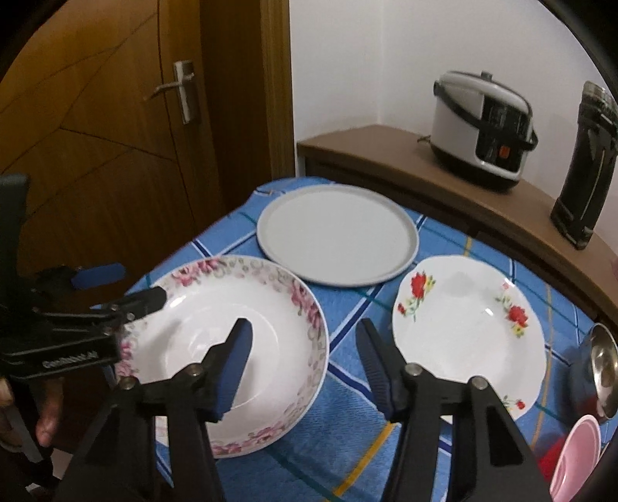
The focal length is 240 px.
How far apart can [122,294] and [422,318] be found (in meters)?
0.627

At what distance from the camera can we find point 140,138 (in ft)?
1.179

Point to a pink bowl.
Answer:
(576, 460)

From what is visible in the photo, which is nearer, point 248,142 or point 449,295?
point 449,295

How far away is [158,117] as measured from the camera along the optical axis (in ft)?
1.201

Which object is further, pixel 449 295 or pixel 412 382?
pixel 449 295

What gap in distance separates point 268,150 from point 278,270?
29.7 centimetres

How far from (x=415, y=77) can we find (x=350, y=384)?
78.2 centimetres

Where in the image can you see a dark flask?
(587,166)

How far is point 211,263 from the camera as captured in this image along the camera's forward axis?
8.56 inches

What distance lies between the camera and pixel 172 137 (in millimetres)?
419

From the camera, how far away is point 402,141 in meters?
0.495

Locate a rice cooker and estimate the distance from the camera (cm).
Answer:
[483, 131], 25.0 cm

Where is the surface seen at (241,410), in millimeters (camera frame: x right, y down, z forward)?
(-43, 104, 141)

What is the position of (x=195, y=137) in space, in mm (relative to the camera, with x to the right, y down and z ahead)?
(-253, -300, 461)

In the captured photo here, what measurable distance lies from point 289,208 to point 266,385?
0.242 m

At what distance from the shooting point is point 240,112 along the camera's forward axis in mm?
388

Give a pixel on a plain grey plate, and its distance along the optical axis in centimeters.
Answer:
(338, 234), 28.8 centimeters

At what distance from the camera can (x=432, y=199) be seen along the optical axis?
33.4 cm

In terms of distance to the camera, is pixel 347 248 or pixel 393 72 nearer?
pixel 347 248

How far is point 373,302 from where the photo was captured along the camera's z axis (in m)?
0.214

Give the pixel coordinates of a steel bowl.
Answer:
[603,371]

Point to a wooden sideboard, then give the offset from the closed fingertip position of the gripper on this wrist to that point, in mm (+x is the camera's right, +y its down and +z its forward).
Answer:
[386,155], offset (161, -245, 268)
